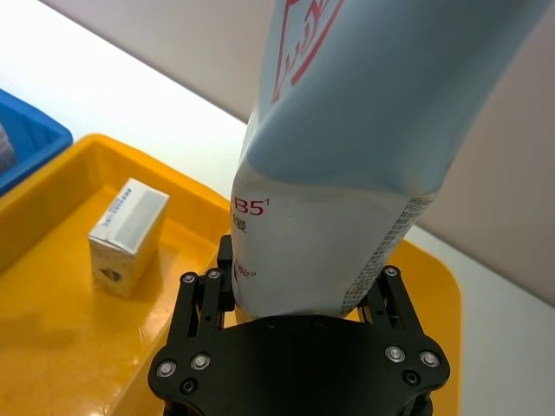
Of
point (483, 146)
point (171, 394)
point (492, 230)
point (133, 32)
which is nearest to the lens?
point (171, 394)

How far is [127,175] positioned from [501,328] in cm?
48.6

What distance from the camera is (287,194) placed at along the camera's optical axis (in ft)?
0.293

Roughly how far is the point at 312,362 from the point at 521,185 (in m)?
0.400

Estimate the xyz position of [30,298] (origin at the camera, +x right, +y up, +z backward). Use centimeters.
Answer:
(-21.5, -8.0, -29.2)

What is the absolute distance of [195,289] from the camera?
14.6 centimetres

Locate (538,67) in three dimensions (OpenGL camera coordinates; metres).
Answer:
(0.235, 0.126, -0.305)

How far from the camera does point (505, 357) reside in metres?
0.410

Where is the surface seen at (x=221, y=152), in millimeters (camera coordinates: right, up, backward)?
(-77, 73, -457)

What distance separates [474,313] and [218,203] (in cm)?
35.4

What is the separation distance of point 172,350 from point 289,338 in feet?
0.126

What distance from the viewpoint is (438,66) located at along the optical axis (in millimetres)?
63

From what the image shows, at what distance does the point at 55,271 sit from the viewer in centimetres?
31.0

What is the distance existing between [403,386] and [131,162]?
30.8 cm

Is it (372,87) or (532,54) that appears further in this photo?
(532,54)

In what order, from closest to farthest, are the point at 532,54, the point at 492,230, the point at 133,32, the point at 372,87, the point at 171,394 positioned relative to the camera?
the point at 372,87 < the point at 171,394 < the point at 532,54 < the point at 492,230 < the point at 133,32

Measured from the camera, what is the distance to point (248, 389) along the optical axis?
0.318ft

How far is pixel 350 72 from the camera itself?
0.067 meters

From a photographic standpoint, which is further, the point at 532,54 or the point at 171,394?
the point at 532,54

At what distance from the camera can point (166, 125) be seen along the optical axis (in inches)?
17.99

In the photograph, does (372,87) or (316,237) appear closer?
(372,87)

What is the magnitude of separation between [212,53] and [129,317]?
13.93 inches

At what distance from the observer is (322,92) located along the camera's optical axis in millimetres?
71
